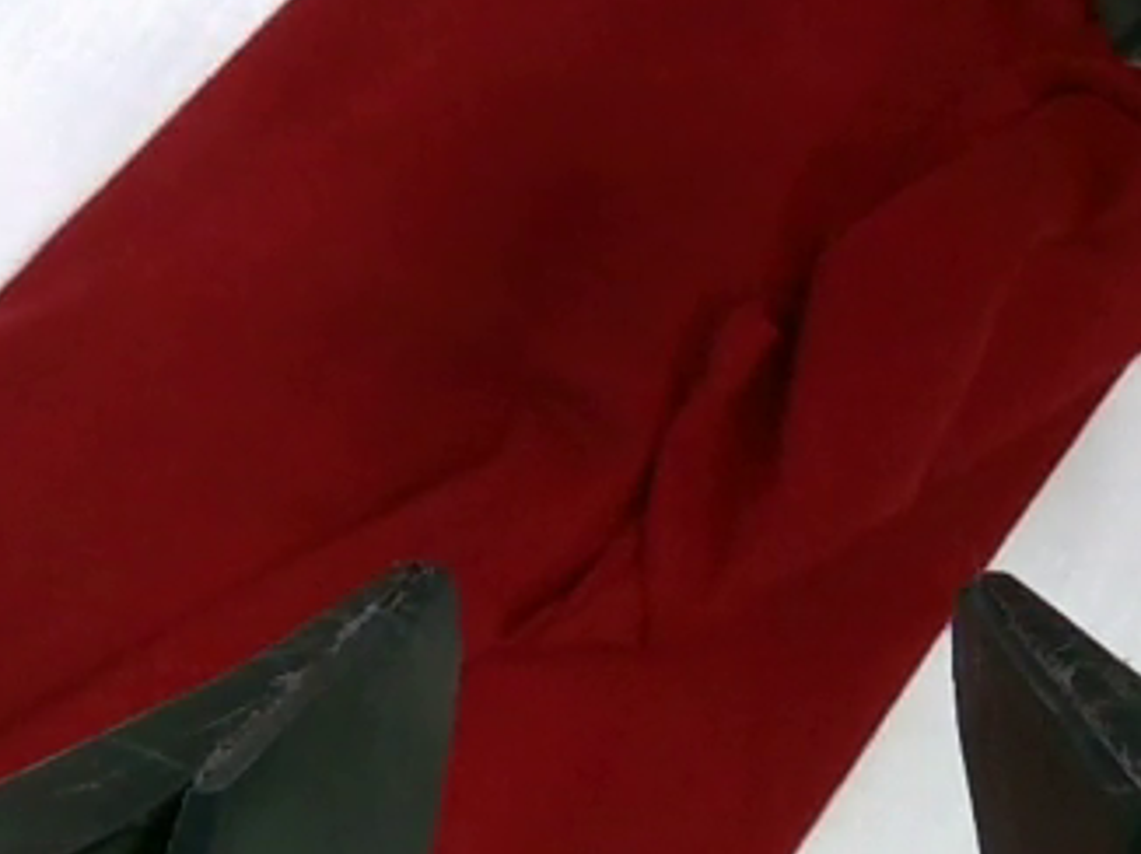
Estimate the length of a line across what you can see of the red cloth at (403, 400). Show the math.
True size ≈ 18.9 cm
Opposite edges: (116, 186), (863, 742)
Size in pixels = √((863 - 116)² + (742 - 186)²) = 931 px
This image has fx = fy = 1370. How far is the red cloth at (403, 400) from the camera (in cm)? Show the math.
Distance = focal length · true size / size in pixels = 1370 · 18.9 / 931 = 27.8 cm
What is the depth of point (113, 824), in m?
0.080
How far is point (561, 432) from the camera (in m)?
0.278
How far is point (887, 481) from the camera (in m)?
0.299
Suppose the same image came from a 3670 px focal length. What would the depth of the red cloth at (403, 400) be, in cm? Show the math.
Distance = focal length · true size / size in pixels = 3670 · 18.9 / 931 = 74.5 cm
